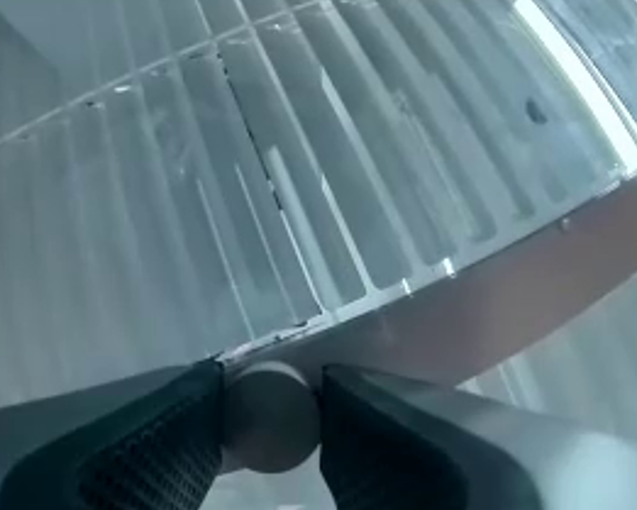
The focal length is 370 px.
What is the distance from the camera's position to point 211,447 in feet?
0.326

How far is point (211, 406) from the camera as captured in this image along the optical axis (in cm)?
9.7

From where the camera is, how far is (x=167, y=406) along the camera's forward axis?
0.248ft

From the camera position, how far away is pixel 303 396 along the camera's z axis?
0.347 ft

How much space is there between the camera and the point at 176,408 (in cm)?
7.8

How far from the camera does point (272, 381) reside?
0.105 meters

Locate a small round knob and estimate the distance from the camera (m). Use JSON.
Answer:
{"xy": [269, 408], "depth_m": 0.105}

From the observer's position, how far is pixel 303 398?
106 millimetres

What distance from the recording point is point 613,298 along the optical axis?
5.37 inches
